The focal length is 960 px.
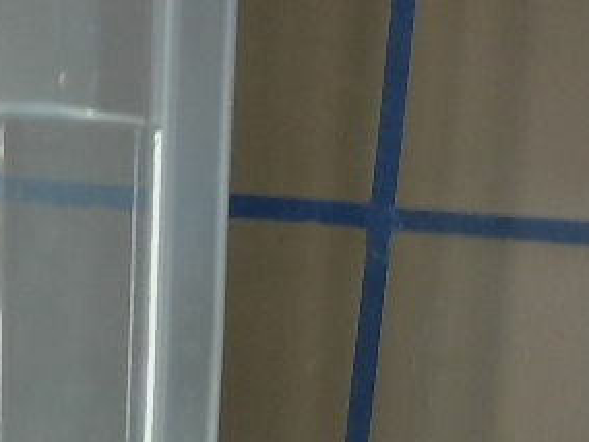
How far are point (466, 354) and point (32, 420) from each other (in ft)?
0.606

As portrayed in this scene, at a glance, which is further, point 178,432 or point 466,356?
point 466,356

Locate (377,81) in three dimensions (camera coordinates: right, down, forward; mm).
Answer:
(33, -57, 395)

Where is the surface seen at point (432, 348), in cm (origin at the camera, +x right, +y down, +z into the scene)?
(5.8, 5.4, 41.5)

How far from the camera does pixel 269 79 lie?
0.388m

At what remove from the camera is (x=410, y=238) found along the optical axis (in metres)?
0.406

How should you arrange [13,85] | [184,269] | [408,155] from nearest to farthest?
1. [184,269]
2. [13,85]
3. [408,155]

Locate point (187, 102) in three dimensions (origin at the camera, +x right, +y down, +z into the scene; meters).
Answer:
(-0.022, -0.025, 0.197)

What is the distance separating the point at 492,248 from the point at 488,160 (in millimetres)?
37

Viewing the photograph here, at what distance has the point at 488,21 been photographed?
0.398 metres

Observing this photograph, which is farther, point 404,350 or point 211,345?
point 404,350

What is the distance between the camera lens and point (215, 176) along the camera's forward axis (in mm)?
200

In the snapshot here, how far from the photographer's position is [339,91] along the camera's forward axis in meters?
0.393

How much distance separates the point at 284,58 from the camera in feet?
1.272

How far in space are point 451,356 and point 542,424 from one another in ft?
0.167

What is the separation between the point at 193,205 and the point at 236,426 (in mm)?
225

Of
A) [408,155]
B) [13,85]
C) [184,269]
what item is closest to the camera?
[184,269]

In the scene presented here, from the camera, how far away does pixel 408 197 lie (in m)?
0.404

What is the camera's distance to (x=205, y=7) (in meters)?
0.195

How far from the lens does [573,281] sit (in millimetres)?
420

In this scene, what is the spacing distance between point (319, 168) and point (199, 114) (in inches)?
7.95

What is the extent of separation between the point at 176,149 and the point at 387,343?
23.1 cm
